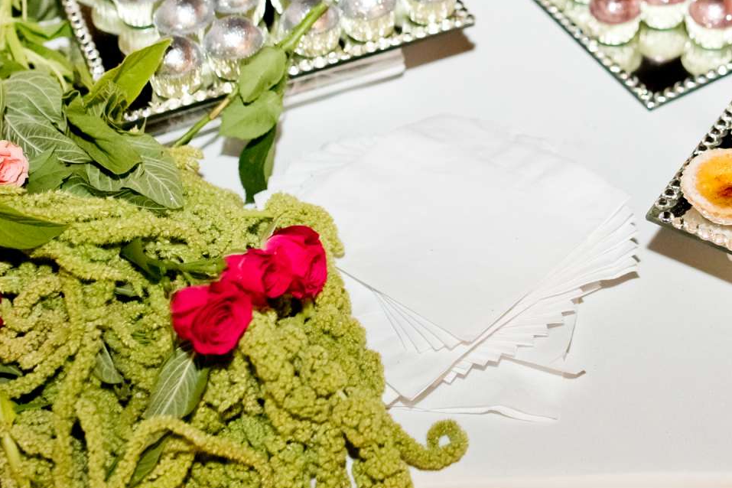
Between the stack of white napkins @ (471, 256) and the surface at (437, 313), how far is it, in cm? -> 4.7 centimeters
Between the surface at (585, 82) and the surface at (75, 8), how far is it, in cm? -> 33.7 centimeters
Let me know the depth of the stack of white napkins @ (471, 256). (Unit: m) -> 1.265 meters
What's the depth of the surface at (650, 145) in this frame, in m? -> 1.366 meters
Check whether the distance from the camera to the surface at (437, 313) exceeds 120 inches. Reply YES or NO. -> NO
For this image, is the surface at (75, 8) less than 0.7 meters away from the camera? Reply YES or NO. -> NO
